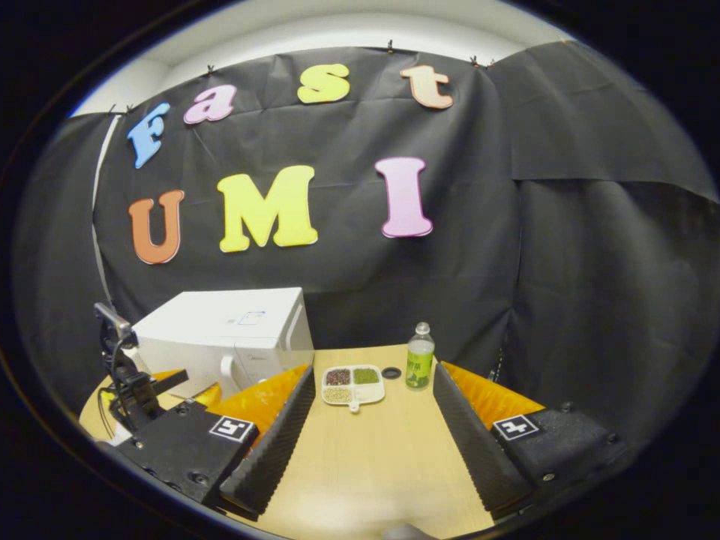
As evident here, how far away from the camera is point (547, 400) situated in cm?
56.1

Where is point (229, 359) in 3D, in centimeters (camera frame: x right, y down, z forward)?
(-24.9, 19.0, 37.3)

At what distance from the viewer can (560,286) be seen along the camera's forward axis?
57.9 centimetres

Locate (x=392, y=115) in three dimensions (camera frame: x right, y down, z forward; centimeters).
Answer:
(11.1, -62.5, 67.9)

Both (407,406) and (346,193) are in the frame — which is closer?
(407,406)

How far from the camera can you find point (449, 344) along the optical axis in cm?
92.1

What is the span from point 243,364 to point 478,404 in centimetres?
43.7

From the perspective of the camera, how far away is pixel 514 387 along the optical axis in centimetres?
80.3

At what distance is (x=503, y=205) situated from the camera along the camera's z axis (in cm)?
75.1

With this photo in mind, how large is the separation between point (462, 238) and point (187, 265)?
1.015 m

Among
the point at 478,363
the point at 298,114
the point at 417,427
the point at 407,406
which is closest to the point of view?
the point at 417,427

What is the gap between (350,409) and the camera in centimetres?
46.7

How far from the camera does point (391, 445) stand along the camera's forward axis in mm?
363

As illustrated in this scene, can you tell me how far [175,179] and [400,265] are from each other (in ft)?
2.965

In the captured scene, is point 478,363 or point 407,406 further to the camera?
point 478,363

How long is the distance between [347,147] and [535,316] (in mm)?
980

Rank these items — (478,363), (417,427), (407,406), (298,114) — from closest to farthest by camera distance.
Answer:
1. (417,427)
2. (407,406)
3. (298,114)
4. (478,363)

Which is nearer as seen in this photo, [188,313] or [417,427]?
[417,427]

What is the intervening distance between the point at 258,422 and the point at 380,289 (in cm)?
78.1

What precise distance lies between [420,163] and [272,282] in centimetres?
69.9

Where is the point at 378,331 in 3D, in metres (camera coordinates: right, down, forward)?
(0.070, 0.265, 0.888)

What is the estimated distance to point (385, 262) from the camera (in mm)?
822

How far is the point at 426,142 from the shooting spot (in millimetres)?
706
